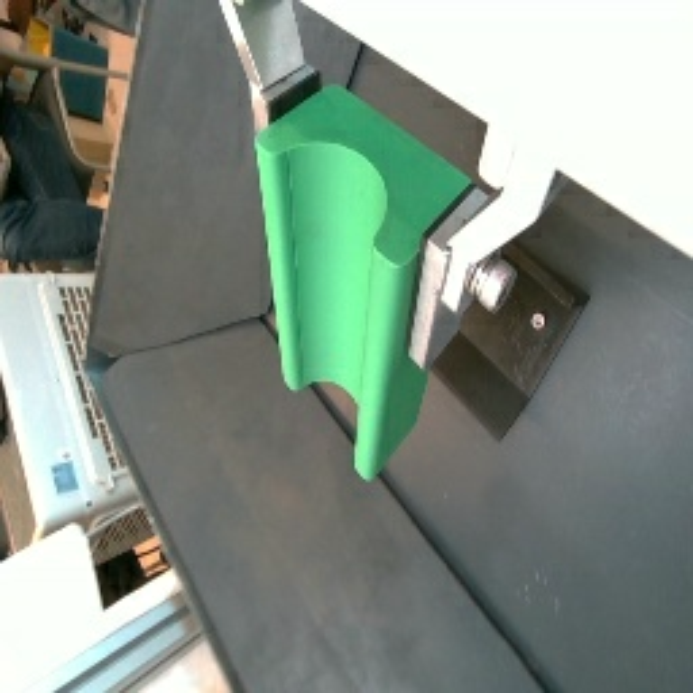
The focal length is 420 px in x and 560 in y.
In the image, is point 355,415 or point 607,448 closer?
point 607,448

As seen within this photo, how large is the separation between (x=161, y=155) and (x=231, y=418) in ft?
0.780

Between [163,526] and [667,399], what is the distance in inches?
18.74

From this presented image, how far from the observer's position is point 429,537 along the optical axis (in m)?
0.430

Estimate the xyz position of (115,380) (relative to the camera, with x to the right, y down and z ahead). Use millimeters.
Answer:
(-291, 33, 547)

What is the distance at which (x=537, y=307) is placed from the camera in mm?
347

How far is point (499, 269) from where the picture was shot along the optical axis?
0.103m

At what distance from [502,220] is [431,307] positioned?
0.026 m

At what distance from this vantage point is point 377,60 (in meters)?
0.430

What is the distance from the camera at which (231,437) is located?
49.3 cm

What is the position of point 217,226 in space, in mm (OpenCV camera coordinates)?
(-143, -107, 500)

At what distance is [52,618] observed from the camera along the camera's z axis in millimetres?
416

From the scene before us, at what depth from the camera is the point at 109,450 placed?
2.909ft

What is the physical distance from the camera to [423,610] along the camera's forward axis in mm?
396

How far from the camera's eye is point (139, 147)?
466 mm

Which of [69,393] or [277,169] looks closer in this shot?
[277,169]

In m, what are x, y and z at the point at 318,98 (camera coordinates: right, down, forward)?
(-0.007, -0.062, 0.140)

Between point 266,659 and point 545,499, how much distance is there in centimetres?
27.8

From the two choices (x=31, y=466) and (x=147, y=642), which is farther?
(x=31, y=466)

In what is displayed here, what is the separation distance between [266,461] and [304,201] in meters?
0.366

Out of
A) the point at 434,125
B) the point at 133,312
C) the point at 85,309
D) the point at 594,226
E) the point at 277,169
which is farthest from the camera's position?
the point at 85,309

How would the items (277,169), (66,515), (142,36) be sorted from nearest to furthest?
(277,169)
(142,36)
(66,515)

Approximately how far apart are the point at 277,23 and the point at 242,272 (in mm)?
407
